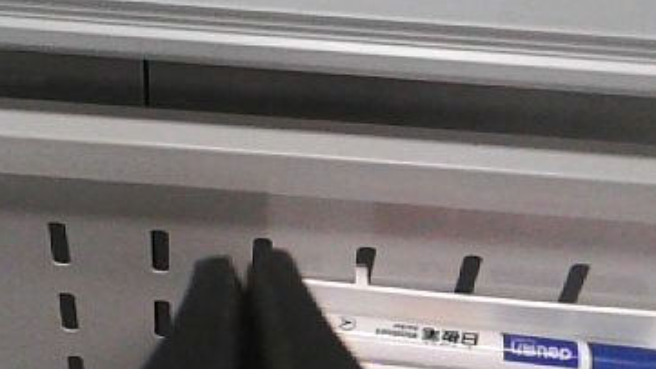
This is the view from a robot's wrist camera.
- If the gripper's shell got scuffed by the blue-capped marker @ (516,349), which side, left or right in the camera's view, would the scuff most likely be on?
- right
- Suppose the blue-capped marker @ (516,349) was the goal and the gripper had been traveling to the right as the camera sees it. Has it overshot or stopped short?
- stopped short
